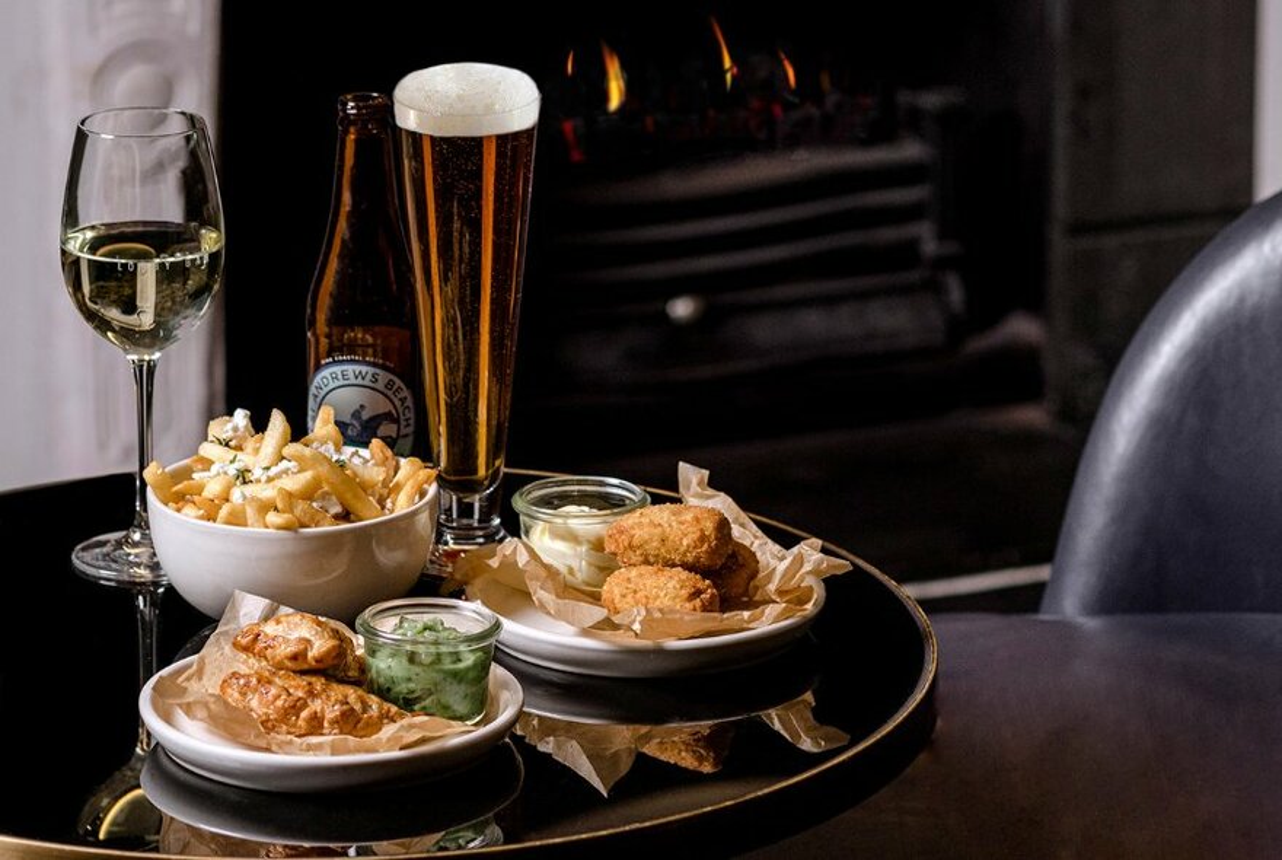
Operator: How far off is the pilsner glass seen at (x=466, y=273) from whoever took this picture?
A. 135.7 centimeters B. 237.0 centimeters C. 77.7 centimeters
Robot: A
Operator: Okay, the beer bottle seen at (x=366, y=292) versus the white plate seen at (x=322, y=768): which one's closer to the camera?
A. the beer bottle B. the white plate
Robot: B
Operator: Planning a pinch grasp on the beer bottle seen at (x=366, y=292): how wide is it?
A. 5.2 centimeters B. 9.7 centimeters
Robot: A
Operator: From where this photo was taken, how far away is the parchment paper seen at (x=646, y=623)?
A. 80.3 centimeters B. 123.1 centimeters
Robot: B
